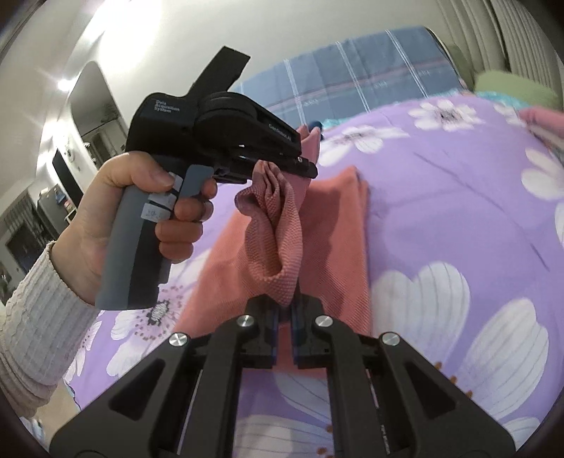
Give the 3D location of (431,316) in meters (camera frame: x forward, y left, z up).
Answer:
(0.128, -0.116, -0.072)

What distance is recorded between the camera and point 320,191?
316mm

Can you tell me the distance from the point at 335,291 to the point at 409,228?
10.1cm

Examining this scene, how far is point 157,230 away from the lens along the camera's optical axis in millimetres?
124

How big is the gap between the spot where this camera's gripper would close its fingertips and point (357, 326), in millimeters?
68

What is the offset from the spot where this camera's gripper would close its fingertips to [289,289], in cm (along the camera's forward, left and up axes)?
(-2.9, -0.2, 0.6)

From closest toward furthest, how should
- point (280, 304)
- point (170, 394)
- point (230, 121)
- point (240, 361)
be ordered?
point (170, 394) → point (240, 361) → point (280, 304) → point (230, 121)

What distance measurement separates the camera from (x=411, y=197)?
0.224m

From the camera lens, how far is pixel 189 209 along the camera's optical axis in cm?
13.7

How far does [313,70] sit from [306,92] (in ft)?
0.482

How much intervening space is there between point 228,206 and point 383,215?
0.316m

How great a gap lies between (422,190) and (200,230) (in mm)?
245

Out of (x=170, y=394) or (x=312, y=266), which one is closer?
(x=170, y=394)

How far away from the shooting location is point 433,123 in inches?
17.56

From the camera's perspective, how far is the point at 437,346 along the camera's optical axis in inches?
4.32

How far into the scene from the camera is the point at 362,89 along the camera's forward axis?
0.857 metres

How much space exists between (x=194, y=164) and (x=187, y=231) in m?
0.048

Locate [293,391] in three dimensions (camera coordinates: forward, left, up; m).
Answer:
(0.133, -0.008, -0.131)

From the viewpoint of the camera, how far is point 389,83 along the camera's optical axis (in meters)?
0.799

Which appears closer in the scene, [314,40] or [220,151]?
[220,151]

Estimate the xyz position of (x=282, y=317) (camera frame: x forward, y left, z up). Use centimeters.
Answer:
(9.5, 0.0, -4.4)

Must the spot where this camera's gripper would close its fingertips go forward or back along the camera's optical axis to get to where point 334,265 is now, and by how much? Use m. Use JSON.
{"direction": "forward", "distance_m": 0.073}

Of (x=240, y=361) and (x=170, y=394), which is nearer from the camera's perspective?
(x=170, y=394)

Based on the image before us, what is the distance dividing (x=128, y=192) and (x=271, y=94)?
1.126 meters

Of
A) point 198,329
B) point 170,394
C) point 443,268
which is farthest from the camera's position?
point 198,329

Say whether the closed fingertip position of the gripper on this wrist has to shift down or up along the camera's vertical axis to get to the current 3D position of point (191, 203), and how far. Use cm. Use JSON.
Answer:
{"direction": "up", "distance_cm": 5.1}

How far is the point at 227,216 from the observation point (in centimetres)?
40.7
